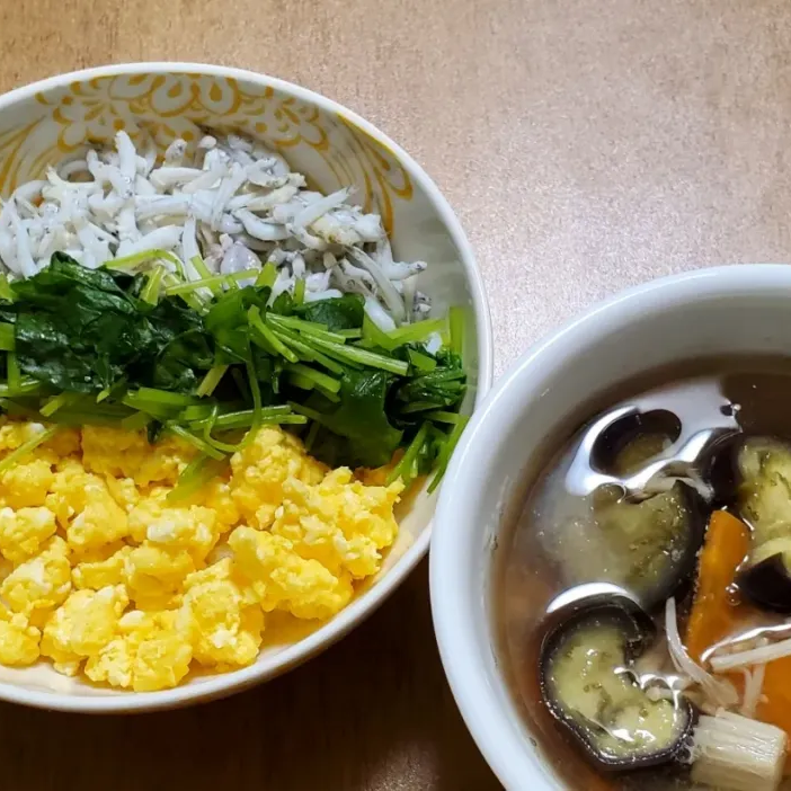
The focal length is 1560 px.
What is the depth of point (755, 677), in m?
0.287
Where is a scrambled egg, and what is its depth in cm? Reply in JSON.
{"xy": [125, 544], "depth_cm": 36.2}
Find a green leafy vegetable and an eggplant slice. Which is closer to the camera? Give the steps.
Green leafy vegetable: pixel (171, 360), depth ≈ 36.0 cm
Eggplant slice: pixel (612, 690), depth ≈ 29.2 cm
Depths: 29.2 < 36.0
Answer: eggplant slice
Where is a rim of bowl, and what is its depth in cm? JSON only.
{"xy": [120, 699], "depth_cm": 33.2}
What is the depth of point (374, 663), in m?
0.359
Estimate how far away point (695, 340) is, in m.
0.292
